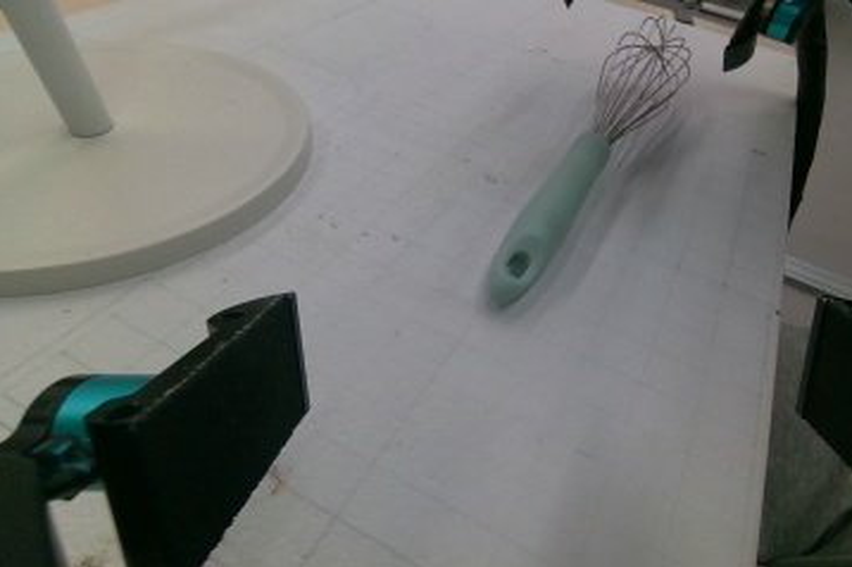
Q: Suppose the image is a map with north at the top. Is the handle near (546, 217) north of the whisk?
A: no
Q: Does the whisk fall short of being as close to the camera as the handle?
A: yes
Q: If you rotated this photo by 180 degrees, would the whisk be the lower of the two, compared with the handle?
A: yes
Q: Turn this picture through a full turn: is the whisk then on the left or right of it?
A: right
